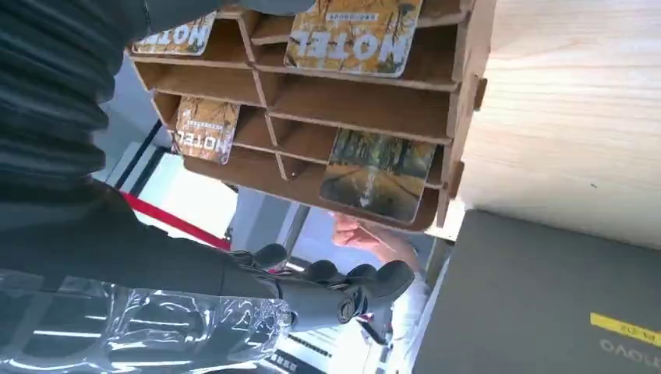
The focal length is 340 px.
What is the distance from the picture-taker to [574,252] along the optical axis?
0.40 metres

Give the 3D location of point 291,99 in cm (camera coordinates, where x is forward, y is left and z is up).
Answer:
(19.2, 2.3, 5.1)

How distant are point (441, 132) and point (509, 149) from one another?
0.692ft

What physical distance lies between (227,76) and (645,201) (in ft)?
1.28

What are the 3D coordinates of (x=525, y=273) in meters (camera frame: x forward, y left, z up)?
(0.390, -0.227, -0.099)

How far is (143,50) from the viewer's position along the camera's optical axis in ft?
0.59

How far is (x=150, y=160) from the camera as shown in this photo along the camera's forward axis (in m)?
3.47

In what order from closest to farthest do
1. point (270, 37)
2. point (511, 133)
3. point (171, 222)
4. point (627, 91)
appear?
point (270, 37) < point (627, 91) < point (511, 133) < point (171, 222)

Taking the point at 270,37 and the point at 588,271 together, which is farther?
the point at 588,271

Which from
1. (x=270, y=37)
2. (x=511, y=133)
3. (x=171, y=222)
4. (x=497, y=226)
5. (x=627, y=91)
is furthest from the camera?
(x=171, y=222)

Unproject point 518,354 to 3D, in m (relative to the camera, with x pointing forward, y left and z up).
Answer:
(0.331, -0.186, -0.164)

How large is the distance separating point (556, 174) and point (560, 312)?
0.15 metres

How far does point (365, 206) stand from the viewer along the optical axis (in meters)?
0.18

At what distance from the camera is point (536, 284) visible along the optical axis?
37.9 cm

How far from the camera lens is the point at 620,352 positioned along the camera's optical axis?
1.044ft

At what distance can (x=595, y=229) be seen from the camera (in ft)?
1.32

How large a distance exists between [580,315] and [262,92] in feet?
1.27

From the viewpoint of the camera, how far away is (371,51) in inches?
5.23

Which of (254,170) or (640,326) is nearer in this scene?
(254,170)

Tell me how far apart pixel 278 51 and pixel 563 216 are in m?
0.40

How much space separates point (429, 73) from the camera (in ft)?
0.46

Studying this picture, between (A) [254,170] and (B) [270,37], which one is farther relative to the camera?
(A) [254,170]

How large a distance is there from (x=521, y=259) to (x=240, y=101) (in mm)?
374
